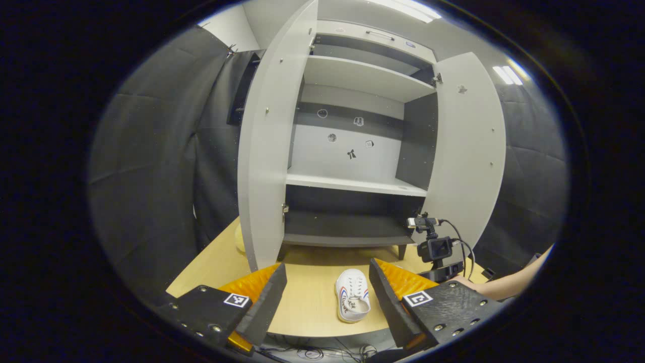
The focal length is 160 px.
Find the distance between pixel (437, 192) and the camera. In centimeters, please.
Pixel (437, 192) lies at roughly 42.6 cm from the camera.
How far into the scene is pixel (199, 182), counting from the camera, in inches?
From where the picture was taken, pixel (199, 182) is about 24.7 in away.
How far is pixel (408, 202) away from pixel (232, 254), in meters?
Taking depth into account, pixel (408, 202) and pixel (232, 254) are 0.712 m apart.
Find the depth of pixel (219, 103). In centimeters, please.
The distance between the lens and pixel (219, 103) is 55.9 cm.
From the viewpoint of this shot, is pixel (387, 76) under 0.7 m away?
Yes.
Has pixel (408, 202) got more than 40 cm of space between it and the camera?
Yes.
